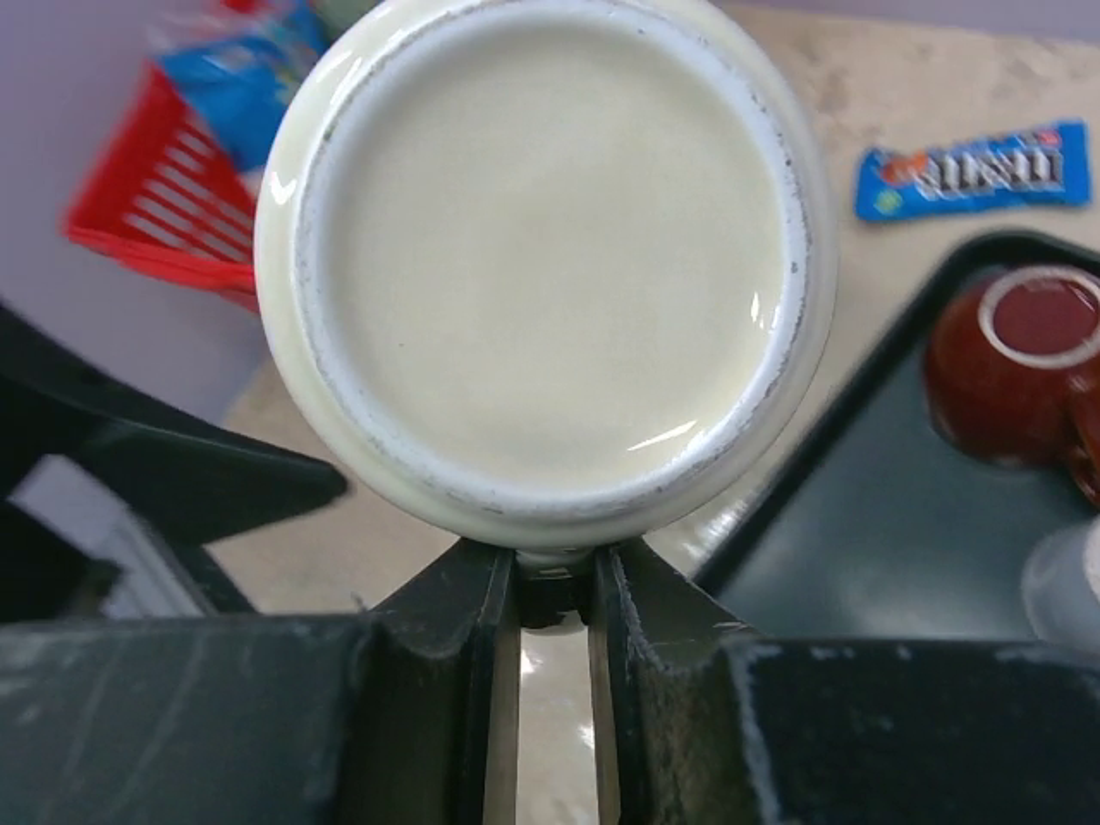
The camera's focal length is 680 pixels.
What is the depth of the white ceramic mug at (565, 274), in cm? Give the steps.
Real size ≈ 7.9 cm
Endpoints: (256, 274), (834, 274)
Apparent size = 834 - 256 = 578 px
Distance from the camera = focal length · real size / apparent size = 680 · 7.9 / 578 = 9.3 cm
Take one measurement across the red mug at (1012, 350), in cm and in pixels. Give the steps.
Real size ≈ 10.8 cm
Endpoints: (1012, 272), (1012, 463)
Apparent size = 463 - 272 = 191 px
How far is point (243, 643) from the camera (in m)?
0.033
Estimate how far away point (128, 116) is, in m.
0.503
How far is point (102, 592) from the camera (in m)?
0.216
